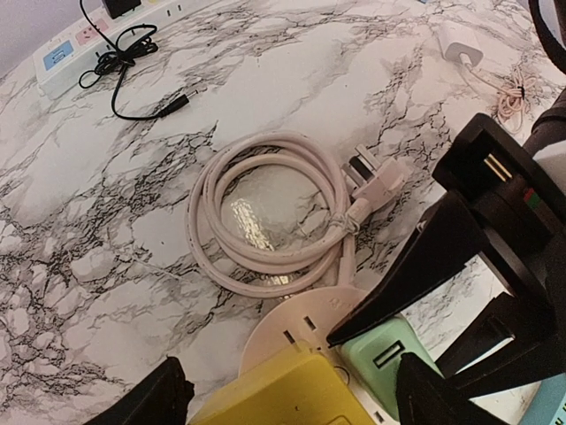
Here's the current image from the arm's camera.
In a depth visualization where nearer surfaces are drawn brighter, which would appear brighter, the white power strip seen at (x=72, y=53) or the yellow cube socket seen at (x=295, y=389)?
The yellow cube socket.
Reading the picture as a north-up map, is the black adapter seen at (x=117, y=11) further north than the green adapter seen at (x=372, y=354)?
Yes.
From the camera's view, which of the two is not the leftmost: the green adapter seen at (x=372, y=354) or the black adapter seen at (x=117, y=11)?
The green adapter.
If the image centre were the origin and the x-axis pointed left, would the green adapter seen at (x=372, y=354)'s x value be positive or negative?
Negative.
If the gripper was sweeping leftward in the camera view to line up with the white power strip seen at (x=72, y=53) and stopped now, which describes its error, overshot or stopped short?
Stopped short.
